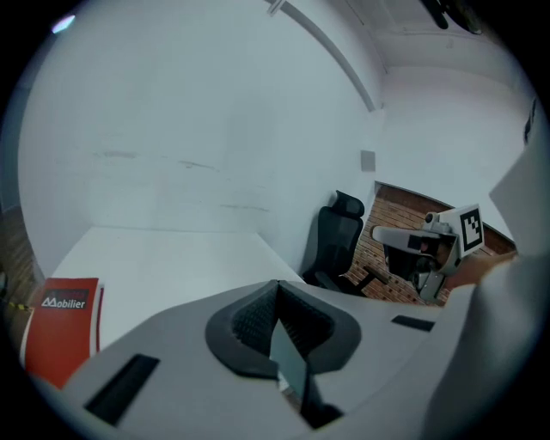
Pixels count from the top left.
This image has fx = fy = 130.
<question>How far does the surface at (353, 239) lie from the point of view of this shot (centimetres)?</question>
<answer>Its depth is about 101.7 centimetres.</answer>
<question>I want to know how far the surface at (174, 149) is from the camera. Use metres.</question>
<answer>Close to 0.364 metres.</answer>
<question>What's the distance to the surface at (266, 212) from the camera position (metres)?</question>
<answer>That's 0.700 metres.</answer>
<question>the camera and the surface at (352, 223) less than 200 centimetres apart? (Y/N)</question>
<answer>Y</answer>
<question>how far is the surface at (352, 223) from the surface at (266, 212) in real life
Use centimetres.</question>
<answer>About 76.9 centimetres apart.</answer>
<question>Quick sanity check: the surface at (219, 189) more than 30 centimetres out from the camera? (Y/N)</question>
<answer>Y</answer>
